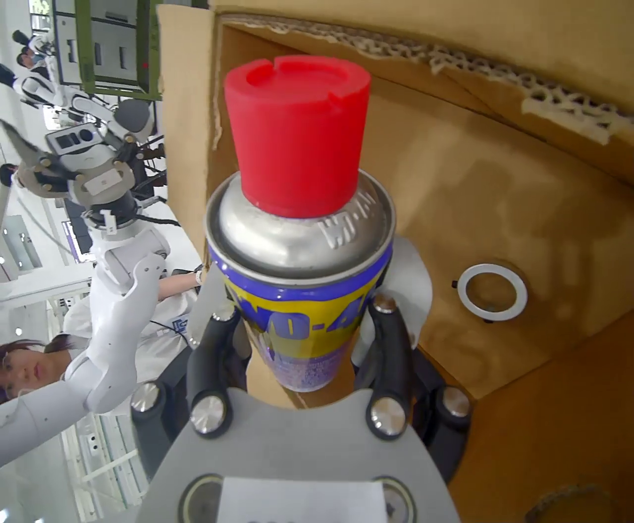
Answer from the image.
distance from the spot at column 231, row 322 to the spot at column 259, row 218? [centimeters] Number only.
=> 4.3
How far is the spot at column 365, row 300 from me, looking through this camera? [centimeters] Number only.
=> 8.8
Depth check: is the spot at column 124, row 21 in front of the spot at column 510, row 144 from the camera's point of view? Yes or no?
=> no
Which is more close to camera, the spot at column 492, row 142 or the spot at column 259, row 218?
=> spot at column 259, row 218
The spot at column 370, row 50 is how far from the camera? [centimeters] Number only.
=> 8.2
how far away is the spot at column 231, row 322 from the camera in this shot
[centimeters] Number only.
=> 8.7
